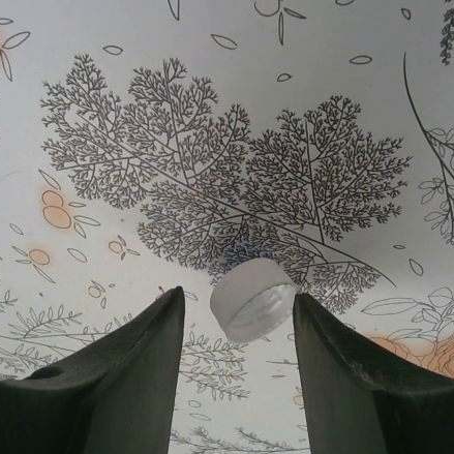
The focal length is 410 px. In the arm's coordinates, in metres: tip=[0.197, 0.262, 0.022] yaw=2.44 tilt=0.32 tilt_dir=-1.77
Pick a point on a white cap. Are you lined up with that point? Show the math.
White cap: pixel (251, 298)
Going straight down, the gripper lands at: (238, 298)
Error right in the image ≈ 0.006 m
Error up in the image ≈ 0.009 m
Image right, in the arm's axes = (cos(yaw), sin(yaw)) = (cos(2.44), sin(2.44)) = (-0.764, 0.645)
Image up, in the arm's axes = (-sin(yaw), cos(yaw)) = (-0.645, -0.764)
Move = error right · image right + error up · image up = 0.006 · (-0.764, 0.645) + 0.009 · (-0.645, -0.764) = (-0.010, -0.003) m
New position = tip + move = (0.197, 0.262) + (-0.010, -0.003) = (0.187, 0.259) m
Distance to move = √((-0.010)² + (-0.003)²) = 0.010 m
Lined up (within 0.02 m)? 0.010 < 0.02, so yes
